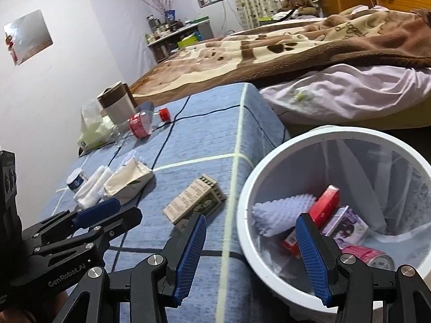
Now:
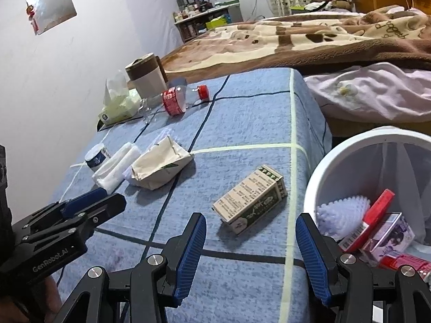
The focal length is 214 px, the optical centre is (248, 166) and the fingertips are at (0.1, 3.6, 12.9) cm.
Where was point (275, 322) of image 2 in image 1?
[214, 306]
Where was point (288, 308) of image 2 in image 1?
[224, 294]
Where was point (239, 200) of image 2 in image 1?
[182, 204]
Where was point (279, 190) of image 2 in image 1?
[216, 194]
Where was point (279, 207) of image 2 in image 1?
[219, 208]
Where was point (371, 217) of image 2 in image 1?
[316, 212]
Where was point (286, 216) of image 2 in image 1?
[223, 216]
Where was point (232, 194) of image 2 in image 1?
[177, 200]
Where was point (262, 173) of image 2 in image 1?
[200, 181]
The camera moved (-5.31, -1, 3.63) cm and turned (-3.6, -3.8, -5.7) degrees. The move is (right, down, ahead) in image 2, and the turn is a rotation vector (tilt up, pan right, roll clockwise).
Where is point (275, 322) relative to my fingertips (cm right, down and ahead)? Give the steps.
Same point in image 1: (214, 306)
Lens distortion: too large to triangulate
Depth by eye ≈ 13.6 cm
Right of the camera ≈ 2.2 cm
Down from the camera ≈ 12.4 cm
Offset = (right, down, depth) − fingertips = (2.2, 12.4, 13.6) − (0.1, 3.6, 12.9) = (2.1, 8.8, 0.7) cm
If I closed now, would that point be between the fingertips? no
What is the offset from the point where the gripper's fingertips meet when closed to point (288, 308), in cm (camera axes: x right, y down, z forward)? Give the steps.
Same point in image 1: (224, 294)
Lens distortion: too large to triangulate
Depth by eye ≈ 14.2 cm
Right of the camera ≈ 3.2 cm
Down from the camera ≈ 11.5 cm
Offset = (right, down, depth) − fingertips = (3.2, 11.5, 14.2) − (0.1, 3.6, 12.9) = (3.1, 7.9, 1.3) cm
If I closed now, would that point be between the fingertips? no
